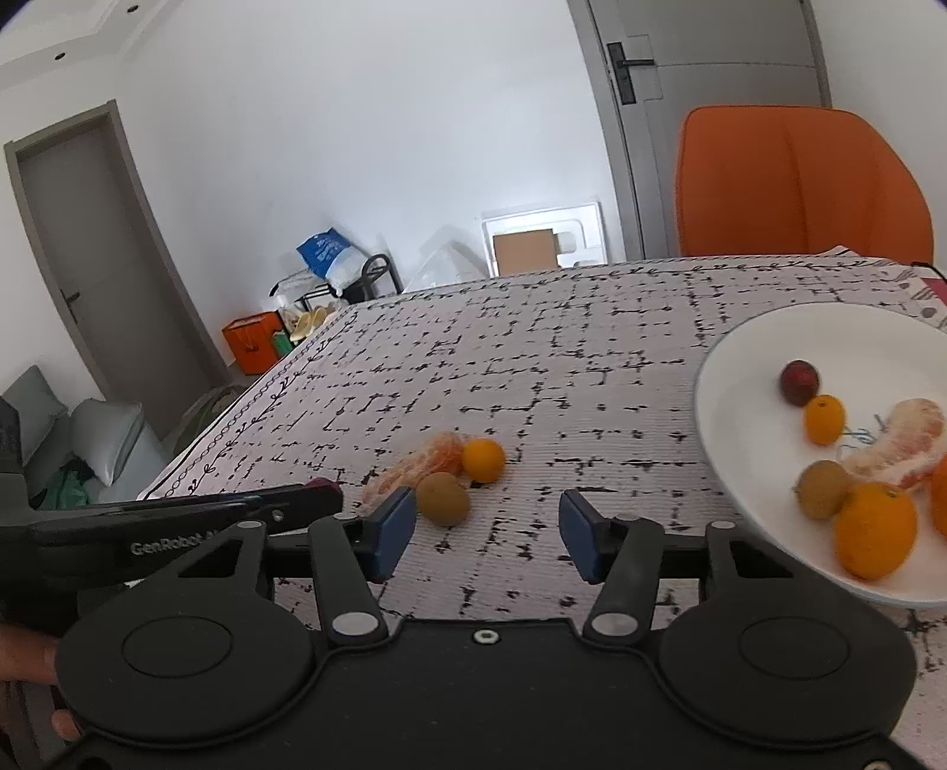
The kiwi is roughly 29 millimetres across.
Comparing the bench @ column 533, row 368 with the white plate, the object at greater depth is the bench.
As the crow flies, the white plate @ column 740, row 368 to the bench is 142 millimetres.
